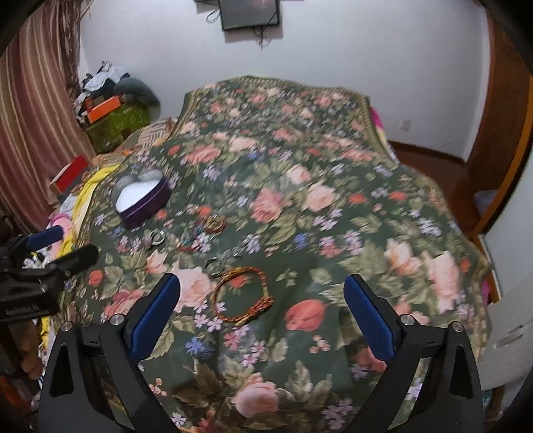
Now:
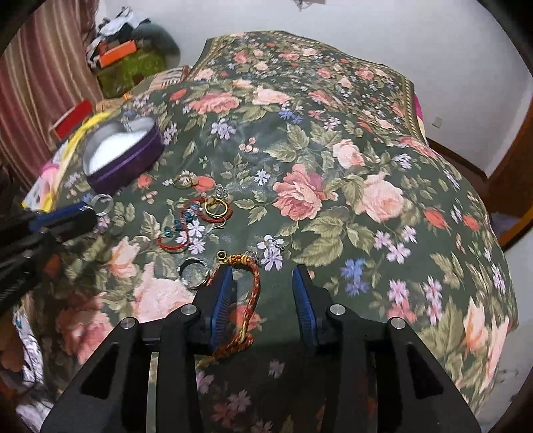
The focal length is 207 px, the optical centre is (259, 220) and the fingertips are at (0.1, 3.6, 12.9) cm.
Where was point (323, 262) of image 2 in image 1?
[283, 240]
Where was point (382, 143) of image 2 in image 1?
[325, 161]
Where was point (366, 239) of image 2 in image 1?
[308, 222]
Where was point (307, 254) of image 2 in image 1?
[273, 239]
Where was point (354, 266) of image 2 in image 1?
[301, 236]
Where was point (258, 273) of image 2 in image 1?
[245, 256]
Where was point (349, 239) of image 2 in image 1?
[298, 225]
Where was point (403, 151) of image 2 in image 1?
[339, 162]
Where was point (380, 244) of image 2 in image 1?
[316, 223]
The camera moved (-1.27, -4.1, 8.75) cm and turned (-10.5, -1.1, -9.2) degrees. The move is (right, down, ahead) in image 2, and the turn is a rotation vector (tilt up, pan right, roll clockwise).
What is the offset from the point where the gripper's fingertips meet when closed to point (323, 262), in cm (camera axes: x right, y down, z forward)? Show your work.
Same point in image 1: (283, 240)
Lens distortion: small
Without the rotation = (283, 240) rotated by (10.5, 1.1, 9.2) degrees = (287, 206)
Disparity in y = 206 − 262 = -56 px
Pixels from centre = 206 − 220 = -14 px
Depth = (focal length × move down − pixels from centre × move ahead) / disparity = (207 × (-4.1) − (-14) × 8.75) / (-56) = (-848.7 − (-122.5)) / (-56) = -726.2 / (-56) = 13.0 cm
Right of the camera ≈ 4.2 cm
Down from the camera ≈ 2.8 cm
Offset = (right, down, depth) − fingertips = (4.2, 2.8, 13.0) − (0.1, 3.6, 12.9) = (4.1, -0.8, 0.1) cm
Is that point where the fingertips would close? maybe
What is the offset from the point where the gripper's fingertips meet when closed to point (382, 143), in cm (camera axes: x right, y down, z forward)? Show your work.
Same point in image 1: (325, 161)
Lens distortion: too large to triangulate
Depth by eye ≈ 19.6 cm
Right of the camera ≈ 14.2 cm
Down from the camera ≈ -8.8 cm
Offset = (right, down, depth) − fingertips = (14.2, -8.8, 19.6) − (0.1, 3.6, 12.9) = (14.1, -12.4, 6.7) cm
Is that point where the fingertips would close? no
